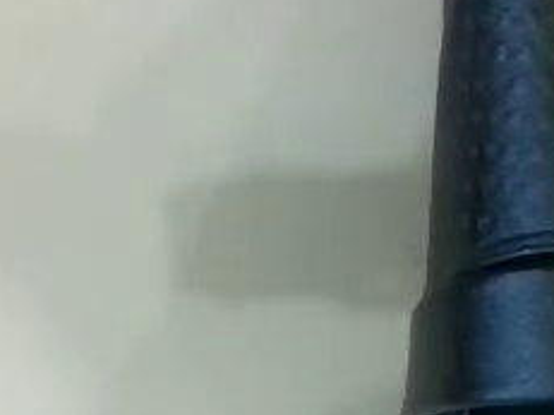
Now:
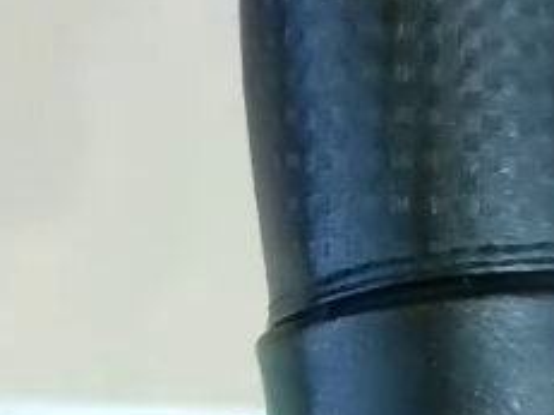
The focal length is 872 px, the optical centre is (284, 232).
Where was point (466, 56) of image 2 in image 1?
moved
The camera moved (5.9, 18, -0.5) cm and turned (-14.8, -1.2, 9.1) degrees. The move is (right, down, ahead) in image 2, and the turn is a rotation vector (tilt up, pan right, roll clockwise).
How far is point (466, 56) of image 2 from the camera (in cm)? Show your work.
Match in image 1: it moved, so can't triangulate
Depth ≈ 11.3 cm
